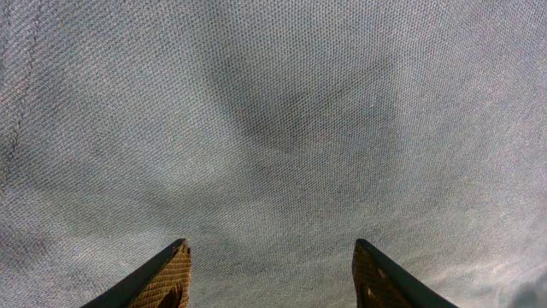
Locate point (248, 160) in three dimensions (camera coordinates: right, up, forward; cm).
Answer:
(-1.0, -0.3, 10.9)

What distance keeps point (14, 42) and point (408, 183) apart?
157mm

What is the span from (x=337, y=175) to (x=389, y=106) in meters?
0.036

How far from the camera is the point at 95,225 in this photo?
4.10 inches

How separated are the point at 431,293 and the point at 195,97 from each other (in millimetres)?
85

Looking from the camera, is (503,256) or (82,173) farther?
(503,256)

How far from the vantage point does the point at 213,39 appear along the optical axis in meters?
0.086

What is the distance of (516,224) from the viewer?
18.3 cm

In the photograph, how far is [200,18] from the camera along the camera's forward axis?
0.272 feet

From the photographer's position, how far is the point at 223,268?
0.429 ft

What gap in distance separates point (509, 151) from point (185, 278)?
0.171 metres

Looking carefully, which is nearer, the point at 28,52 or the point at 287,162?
the point at 28,52

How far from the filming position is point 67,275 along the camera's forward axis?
110mm

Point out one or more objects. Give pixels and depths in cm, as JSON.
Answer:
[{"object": "flat cloth", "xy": [273, 120], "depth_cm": 10.4}]

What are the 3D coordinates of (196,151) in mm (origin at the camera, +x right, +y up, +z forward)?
(-28, 1, 102)

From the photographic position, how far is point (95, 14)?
0.249 ft

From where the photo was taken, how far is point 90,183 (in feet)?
0.316

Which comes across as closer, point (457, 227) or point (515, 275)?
point (457, 227)
